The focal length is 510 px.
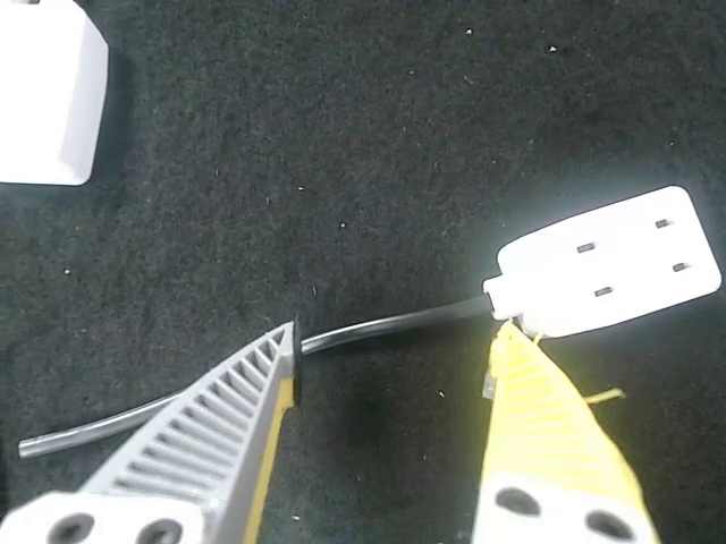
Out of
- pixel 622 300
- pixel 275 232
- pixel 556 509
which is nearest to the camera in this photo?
pixel 556 509

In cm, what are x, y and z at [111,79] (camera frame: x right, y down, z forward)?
(-7.8, -6.1, 17.0)

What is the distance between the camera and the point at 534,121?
16.6 centimetres

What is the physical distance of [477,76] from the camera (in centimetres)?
17.0

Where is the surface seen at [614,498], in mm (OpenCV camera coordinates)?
(38, 33, 74)

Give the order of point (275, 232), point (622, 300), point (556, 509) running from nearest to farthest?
point (556, 509) → point (622, 300) → point (275, 232)

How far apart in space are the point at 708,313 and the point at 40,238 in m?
0.202

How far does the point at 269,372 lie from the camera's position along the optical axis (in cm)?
10.8

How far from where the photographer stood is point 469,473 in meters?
0.143

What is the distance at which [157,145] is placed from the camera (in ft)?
0.542

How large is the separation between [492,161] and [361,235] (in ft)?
0.158

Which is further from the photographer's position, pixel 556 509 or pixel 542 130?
pixel 542 130

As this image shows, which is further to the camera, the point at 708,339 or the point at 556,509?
the point at 708,339

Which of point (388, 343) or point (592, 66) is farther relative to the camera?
point (592, 66)

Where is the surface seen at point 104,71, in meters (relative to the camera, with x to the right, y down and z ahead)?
(-0.078, -0.062, 0.166)

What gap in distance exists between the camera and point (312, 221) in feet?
0.522

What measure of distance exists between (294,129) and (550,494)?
12.8 centimetres

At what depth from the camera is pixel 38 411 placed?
14.8cm

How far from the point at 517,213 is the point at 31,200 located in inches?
5.94

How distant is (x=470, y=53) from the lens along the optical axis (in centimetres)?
17.2

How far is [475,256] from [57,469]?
134 mm

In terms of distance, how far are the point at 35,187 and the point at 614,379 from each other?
7.22 inches

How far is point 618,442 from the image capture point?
5.67 inches
